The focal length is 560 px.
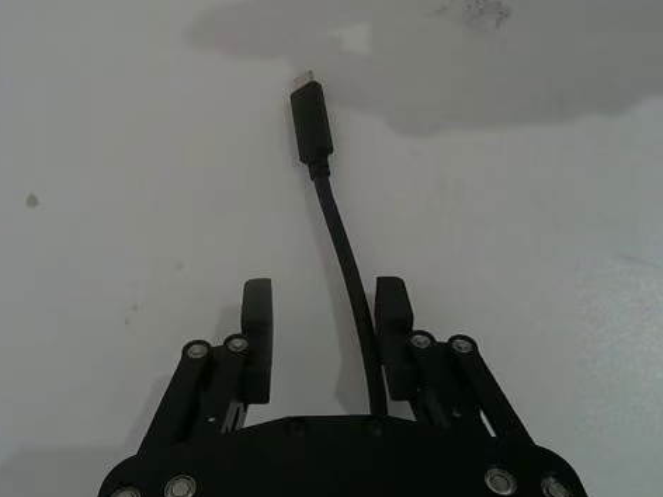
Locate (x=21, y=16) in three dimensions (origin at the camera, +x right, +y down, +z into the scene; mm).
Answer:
(-139, -105, 238)

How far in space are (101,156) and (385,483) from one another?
168mm

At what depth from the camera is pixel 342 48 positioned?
214 mm

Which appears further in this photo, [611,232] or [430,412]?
[611,232]

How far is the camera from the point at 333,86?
0.686 ft

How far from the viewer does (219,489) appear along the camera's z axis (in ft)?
0.315

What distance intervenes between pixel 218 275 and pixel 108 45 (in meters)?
0.116

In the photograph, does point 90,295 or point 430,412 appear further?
point 90,295

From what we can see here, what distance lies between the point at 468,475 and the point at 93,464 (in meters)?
0.139

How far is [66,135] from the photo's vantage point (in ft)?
0.704

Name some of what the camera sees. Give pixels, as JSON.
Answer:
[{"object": "cable", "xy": [346, 266]}]

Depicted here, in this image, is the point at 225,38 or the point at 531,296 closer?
the point at 531,296

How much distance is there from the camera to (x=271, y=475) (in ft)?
0.324

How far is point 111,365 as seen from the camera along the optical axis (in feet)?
0.619

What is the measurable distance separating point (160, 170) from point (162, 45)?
59mm

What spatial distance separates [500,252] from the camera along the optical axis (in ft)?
0.593

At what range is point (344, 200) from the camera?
193 mm

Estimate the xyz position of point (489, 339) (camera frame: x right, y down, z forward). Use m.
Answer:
(0.048, 0.027, 0.171)
